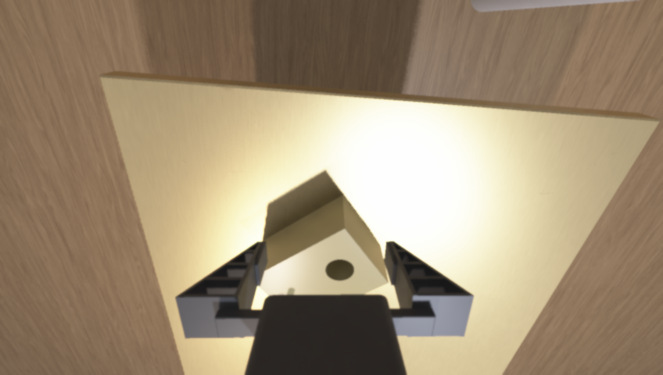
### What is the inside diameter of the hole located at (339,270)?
31 millimeters

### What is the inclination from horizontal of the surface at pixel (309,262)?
0 degrees

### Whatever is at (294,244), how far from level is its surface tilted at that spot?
90 degrees

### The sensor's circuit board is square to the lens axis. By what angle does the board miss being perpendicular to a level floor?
61 degrees

